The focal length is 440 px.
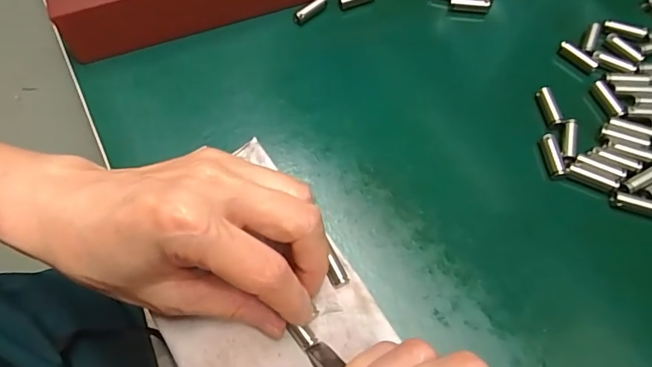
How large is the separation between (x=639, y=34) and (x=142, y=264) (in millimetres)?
311

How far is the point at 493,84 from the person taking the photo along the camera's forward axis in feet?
1.98

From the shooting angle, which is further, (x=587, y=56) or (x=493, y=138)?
(x=493, y=138)

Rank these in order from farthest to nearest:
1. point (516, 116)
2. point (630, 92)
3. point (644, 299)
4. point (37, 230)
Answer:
point (516, 116) > point (644, 299) > point (630, 92) > point (37, 230)

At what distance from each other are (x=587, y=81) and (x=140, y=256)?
0.878 ft

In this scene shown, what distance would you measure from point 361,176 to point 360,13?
1.399 ft

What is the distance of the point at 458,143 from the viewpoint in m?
0.67

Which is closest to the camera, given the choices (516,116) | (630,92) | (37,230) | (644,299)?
(37,230)

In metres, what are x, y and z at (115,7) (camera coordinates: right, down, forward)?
(-0.119, -0.099, 0.251)

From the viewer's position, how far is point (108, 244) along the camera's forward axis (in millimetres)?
165

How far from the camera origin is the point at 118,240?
0.16 m

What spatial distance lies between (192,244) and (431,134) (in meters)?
0.57

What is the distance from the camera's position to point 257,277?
0.16 metres

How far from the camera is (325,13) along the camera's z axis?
29.6 cm

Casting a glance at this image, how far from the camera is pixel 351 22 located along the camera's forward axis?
0.31 meters

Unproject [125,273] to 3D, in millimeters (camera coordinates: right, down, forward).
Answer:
(-75, 34, 166)

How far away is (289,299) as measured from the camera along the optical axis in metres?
0.17

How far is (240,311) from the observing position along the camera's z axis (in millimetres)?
188

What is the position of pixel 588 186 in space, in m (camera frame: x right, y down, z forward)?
(0.138, 0.001, 0.233)

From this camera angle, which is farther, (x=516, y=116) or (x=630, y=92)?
(x=516, y=116)

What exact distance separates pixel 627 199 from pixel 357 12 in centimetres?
19.7

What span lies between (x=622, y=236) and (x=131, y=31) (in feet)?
1.98
